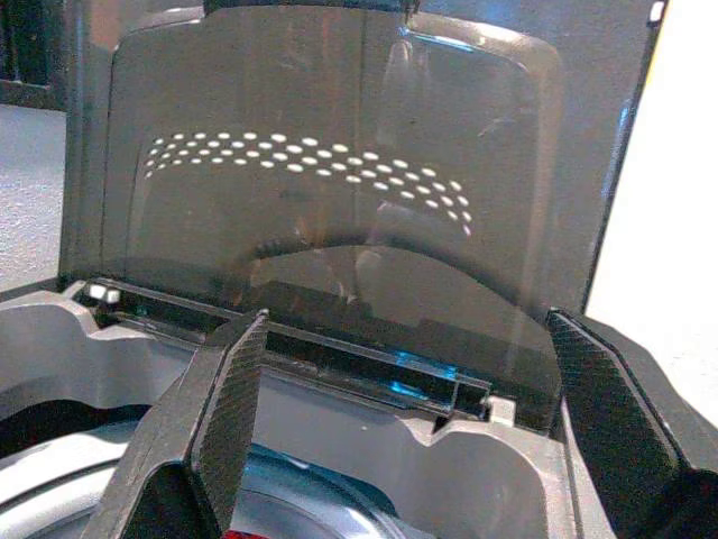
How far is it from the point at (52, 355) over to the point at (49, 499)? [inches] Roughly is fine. Roughly 5 inches
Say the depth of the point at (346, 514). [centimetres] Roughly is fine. Roughly 37 centimetres
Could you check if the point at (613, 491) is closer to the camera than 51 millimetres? No
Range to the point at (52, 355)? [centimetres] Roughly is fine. Roughly 37 centimetres
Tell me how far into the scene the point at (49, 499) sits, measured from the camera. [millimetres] Roughly 366 millimetres
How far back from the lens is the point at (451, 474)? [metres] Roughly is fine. Roughly 0.27 metres
